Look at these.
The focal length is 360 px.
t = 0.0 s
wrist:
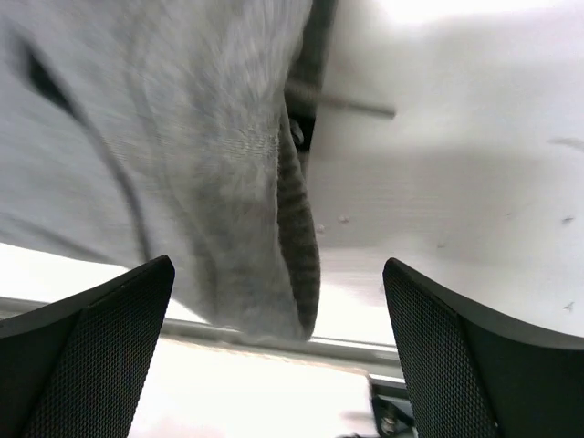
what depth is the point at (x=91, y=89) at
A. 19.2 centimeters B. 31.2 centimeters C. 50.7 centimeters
A. 19.2 centimeters
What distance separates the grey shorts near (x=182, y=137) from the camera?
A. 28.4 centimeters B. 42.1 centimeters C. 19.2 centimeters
C. 19.2 centimeters
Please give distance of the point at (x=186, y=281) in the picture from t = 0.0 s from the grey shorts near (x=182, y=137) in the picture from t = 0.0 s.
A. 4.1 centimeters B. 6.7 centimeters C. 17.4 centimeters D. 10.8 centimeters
D. 10.8 centimeters
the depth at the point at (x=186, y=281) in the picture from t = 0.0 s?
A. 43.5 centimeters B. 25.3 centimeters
B. 25.3 centimeters
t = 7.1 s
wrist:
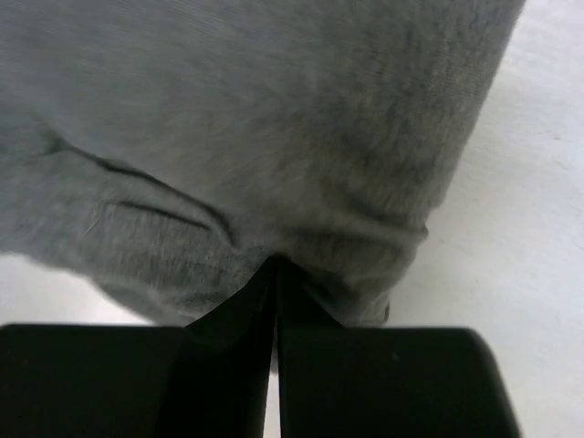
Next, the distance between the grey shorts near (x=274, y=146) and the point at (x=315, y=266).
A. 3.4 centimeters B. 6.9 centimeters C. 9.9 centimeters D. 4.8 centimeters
D. 4.8 centimeters
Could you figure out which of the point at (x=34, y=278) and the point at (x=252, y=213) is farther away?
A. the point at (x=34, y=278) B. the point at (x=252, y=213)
A. the point at (x=34, y=278)
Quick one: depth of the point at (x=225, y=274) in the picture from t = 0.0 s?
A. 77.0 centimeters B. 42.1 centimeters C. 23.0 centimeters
C. 23.0 centimeters
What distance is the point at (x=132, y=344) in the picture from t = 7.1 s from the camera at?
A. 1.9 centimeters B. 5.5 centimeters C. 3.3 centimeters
C. 3.3 centimeters
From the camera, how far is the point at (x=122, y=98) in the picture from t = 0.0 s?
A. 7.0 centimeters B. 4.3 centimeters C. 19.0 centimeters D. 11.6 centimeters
C. 19.0 centimeters
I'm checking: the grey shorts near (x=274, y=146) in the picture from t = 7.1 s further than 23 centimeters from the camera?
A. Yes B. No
B. No
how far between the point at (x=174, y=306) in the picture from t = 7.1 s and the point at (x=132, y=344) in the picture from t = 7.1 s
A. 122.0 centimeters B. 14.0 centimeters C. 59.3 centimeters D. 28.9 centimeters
B. 14.0 centimeters
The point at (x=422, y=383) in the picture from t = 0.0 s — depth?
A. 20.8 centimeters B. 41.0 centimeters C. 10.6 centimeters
C. 10.6 centimeters
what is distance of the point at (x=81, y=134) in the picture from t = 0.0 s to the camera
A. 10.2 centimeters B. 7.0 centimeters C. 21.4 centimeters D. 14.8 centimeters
C. 21.4 centimeters
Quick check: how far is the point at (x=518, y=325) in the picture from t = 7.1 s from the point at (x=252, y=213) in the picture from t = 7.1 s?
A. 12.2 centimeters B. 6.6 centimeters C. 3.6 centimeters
A. 12.2 centimeters
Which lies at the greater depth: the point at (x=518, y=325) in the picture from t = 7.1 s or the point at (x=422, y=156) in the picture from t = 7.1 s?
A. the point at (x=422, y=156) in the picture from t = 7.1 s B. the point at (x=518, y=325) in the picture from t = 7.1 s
B. the point at (x=518, y=325) in the picture from t = 7.1 s
